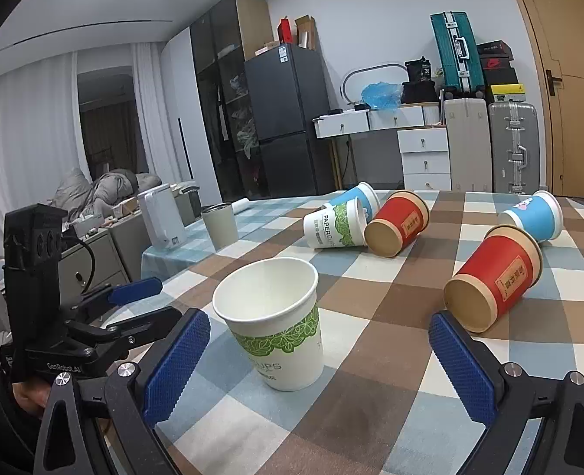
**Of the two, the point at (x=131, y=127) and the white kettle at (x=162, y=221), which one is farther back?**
The point at (x=131, y=127)

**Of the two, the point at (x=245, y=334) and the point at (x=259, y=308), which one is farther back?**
The point at (x=259, y=308)

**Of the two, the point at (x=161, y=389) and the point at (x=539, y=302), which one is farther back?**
The point at (x=539, y=302)

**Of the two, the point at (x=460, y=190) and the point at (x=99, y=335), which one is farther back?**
The point at (x=460, y=190)

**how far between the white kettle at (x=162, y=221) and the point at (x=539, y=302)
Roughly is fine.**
1.02 meters

